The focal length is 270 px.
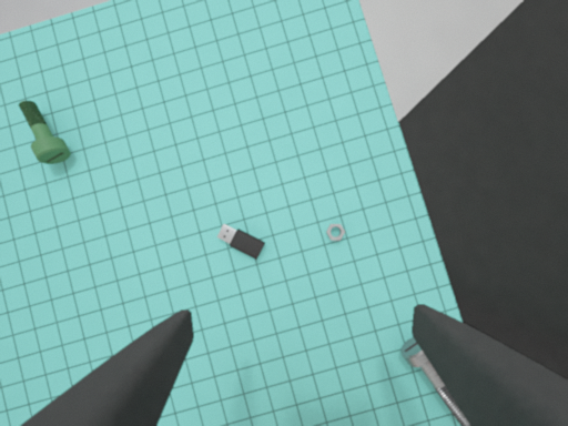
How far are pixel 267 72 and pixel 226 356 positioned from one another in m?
0.240

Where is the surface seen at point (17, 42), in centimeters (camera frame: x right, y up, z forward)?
(-23.6, 15.1, 23.6)

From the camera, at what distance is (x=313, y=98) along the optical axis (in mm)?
226

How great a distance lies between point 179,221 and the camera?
0.225 m

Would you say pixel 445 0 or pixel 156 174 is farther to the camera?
pixel 445 0

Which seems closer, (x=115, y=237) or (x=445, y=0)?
(x=115, y=237)

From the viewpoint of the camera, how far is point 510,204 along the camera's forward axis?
0.577m

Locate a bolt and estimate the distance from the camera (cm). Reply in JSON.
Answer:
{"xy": [421, 361], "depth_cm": 19.2}

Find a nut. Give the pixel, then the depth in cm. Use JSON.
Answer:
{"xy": [341, 231], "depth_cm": 21.4}

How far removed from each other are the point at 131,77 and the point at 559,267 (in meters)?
0.747

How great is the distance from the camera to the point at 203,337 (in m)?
0.220

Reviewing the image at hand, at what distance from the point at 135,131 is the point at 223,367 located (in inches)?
8.33

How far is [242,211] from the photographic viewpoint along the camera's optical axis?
0.734 feet

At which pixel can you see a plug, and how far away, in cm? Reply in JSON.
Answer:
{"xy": [242, 241], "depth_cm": 21.5}

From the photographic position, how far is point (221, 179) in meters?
0.225

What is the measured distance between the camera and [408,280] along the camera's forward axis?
0.712 feet

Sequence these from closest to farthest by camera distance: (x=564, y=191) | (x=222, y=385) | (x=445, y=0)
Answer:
(x=222, y=385) < (x=564, y=191) < (x=445, y=0)

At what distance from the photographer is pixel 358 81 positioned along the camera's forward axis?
22.6 cm

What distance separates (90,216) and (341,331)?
0.231 meters

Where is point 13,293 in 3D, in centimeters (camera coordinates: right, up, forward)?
(-22.9, -6.8, 22.6)
